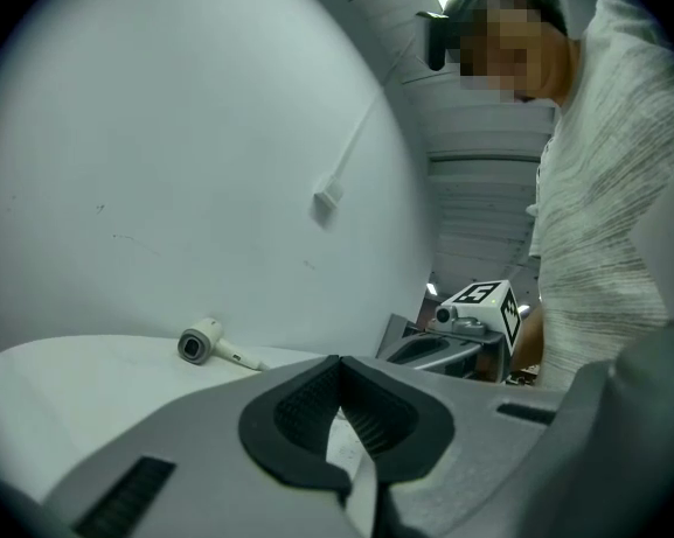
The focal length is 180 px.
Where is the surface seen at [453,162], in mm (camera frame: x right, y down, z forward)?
(1167, -1081, 1430)

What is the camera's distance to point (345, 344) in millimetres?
898

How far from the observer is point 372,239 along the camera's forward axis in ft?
3.033

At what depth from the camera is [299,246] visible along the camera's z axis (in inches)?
22.85

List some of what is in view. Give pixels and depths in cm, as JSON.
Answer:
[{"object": "dryer", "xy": [200, 344], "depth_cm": 28.2}]

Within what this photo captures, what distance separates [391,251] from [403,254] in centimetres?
24.0

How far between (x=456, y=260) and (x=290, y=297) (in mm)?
3749

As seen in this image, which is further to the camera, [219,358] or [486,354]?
[219,358]

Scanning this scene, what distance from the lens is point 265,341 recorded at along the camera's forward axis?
1.733 ft

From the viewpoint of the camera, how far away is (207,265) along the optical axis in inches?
14.83

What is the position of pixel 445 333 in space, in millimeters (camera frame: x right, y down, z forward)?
(129, 76, 183)

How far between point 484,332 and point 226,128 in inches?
25.15

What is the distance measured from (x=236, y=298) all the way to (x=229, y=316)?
56mm

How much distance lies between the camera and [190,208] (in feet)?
1.074

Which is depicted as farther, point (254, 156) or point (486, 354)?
point (254, 156)

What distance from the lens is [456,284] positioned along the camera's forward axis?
3.811 meters

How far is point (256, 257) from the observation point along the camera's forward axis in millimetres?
473

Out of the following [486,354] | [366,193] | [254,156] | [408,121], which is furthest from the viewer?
[408,121]
